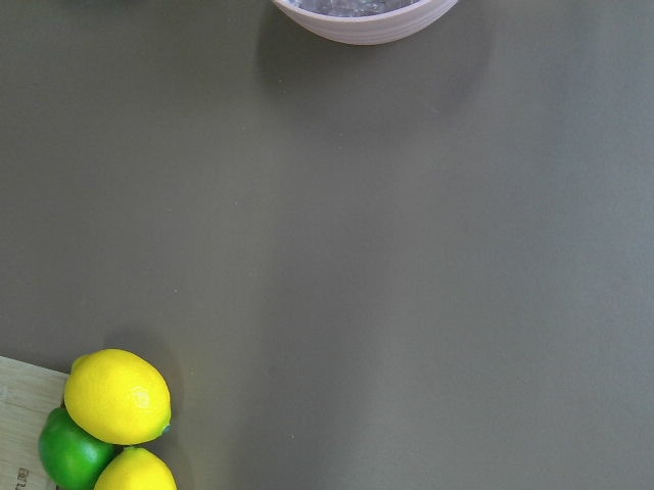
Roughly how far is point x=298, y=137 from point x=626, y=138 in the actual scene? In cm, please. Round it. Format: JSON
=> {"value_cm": 26}
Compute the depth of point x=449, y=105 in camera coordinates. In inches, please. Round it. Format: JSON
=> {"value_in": 15}
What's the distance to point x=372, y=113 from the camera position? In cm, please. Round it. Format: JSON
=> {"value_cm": 40}
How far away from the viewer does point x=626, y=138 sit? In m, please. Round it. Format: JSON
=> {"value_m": 0.36}
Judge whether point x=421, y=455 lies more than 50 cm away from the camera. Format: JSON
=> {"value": false}
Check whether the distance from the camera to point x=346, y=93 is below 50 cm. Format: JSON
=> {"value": true}
